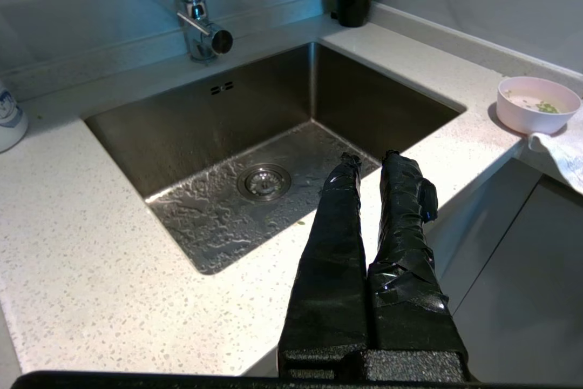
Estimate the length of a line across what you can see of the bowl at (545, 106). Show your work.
Physical size ≈ 11.7 cm
Opposite edges: (497, 102), (578, 110)
Size in pixels = √((578 − 497)² + (110 − 102)²) = 81 px
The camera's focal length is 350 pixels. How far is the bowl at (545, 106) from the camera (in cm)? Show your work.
Distance = focal length × physical size ÷ size in pixels = 350 × 11.7 ÷ 81 = 50.6 cm
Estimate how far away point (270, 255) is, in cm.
36.8
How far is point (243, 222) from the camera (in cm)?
68.8
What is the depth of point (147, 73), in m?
0.637
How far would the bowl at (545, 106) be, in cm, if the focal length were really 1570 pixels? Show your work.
Distance = focal length × physical size ÷ size in pixels = 1570 × 11.7 ÷ 81 = 226.8 cm
